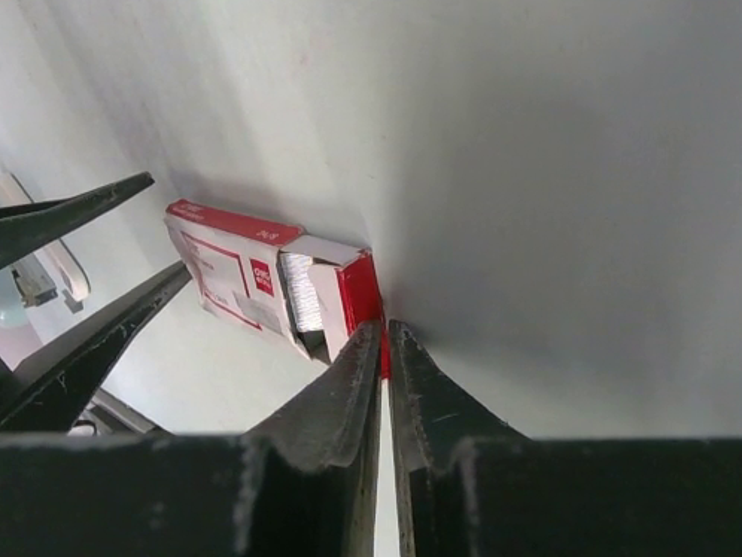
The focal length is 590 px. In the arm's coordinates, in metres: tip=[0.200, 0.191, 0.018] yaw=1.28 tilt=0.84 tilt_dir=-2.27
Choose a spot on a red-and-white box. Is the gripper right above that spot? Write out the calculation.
Red-and-white box: pixel (297, 286)
Where the gripper would land: (397, 324)
Offset right in the picture ~ -0.031 m
Offset up in the picture ~ 0.002 m
Picture right, in the arm's axes = (cos(yaw), sin(yaw)) = (cos(1.28), sin(1.28)) = (0.287, 0.958)
Picture up, in the arm's axes = (-sin(yaw), cos(yaw)) = (-0.958, 0.287)
Move = offset right * picture right + offset up * picture up = -0.031 * (0.287, 0.958) + 0.002 * (-0.958, 0.287) = (-0.011, -0.029) m
Goal = tip + move = (0.200, 0.191) + (-0.011, -0.029) = (0.189, 0.162) m
Distance to move = sqrt((-0.011)**2 + (-0.029)**2) = 0.031 m
Lined up (within 0.02 m)? 0.031 >= 0.02, so no
